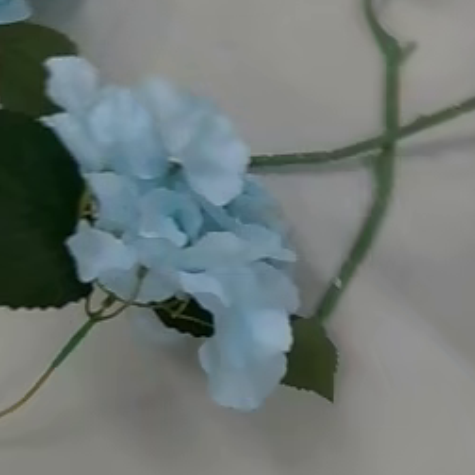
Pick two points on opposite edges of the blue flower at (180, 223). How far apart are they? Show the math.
True size ≈ 8.9 cm
Edges: (75, 262), (267, 192)
Size in pixels = √((267 − 75)² + (262 − 192)²) = 204 px
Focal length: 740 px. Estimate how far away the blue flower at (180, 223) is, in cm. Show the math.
Depth = focal length × true size / size in pixels = 740 × 8.9 / 204 = 32.3 cm
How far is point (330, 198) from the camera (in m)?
0.364
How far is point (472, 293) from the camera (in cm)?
33.4
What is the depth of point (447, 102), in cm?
34.3
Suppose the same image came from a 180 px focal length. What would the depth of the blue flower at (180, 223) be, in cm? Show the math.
Depth = focal length × true size / size in pixels = 180 × 8.9 / 204 = 7.9 cm
